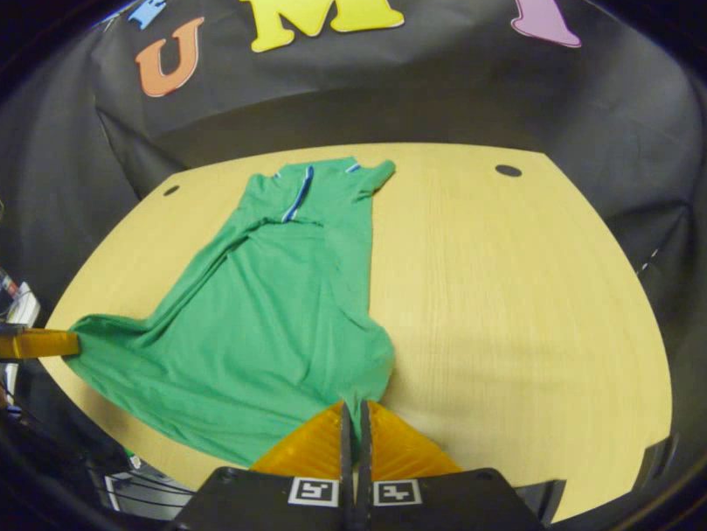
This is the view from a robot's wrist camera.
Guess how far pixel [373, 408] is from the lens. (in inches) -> 4.9 inches
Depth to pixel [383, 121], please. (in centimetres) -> 55.7 centimetres
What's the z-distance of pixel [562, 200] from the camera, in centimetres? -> 38.2 centimetres
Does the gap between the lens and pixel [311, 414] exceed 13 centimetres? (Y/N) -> Y
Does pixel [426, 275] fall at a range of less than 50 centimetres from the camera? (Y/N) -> Y
